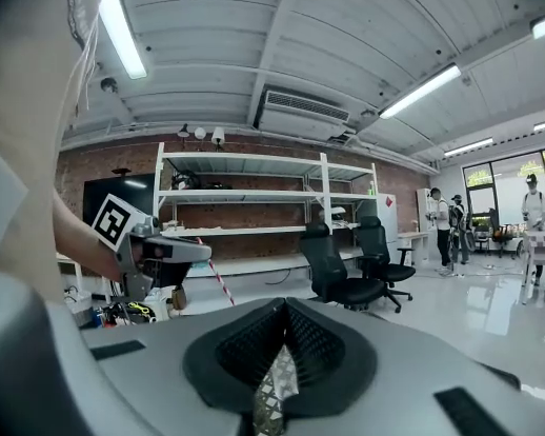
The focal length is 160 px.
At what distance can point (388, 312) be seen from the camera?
1.34 metres

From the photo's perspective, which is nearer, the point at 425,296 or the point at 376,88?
the point at 425,296

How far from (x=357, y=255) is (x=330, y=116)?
2050 mm

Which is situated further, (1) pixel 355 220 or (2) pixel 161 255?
(1) pixel 355 220

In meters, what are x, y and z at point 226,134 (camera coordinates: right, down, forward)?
(-0.748, -1.328, 2.363)

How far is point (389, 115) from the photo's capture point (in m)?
1.60

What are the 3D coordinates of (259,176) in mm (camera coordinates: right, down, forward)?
(-208, -641, 2422)

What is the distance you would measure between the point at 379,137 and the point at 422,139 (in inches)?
44.07

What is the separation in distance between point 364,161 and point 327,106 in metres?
1.69

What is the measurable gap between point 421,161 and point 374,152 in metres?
2.65

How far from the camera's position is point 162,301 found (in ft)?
4.22

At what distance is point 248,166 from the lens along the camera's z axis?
2.08 m

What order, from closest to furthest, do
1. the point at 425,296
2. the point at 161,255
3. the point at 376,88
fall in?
the point at 161,255 → the point at 425,296 → the point at 376,88

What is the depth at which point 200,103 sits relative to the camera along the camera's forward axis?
204.2 centimetres

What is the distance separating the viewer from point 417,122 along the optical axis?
2024 millimetres

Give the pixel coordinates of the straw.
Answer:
[223, 284]

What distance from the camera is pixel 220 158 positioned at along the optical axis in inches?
69.15

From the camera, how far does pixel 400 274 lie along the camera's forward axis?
135.7 centimetres
